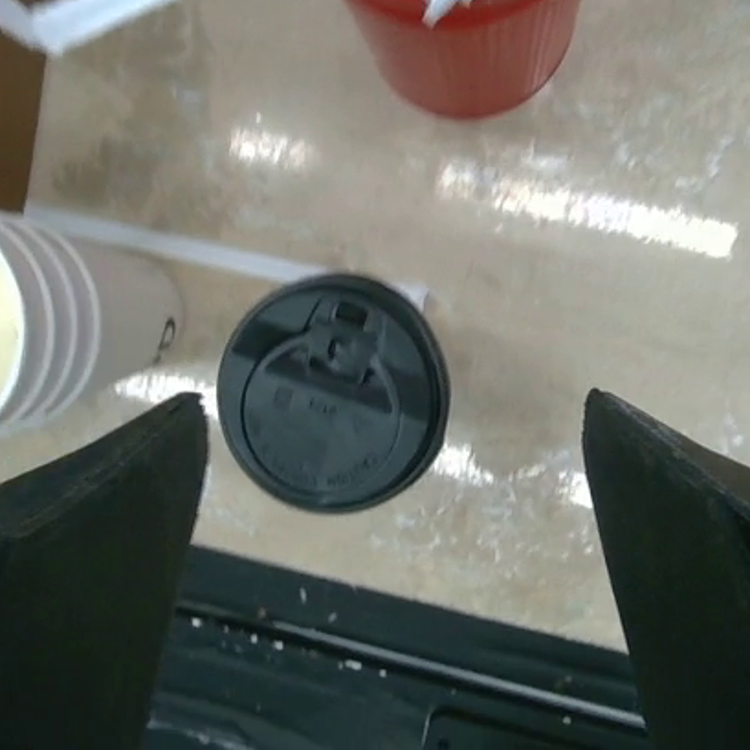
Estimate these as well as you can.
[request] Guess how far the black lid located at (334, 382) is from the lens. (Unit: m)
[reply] 0.265
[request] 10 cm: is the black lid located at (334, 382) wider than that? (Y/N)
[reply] N.
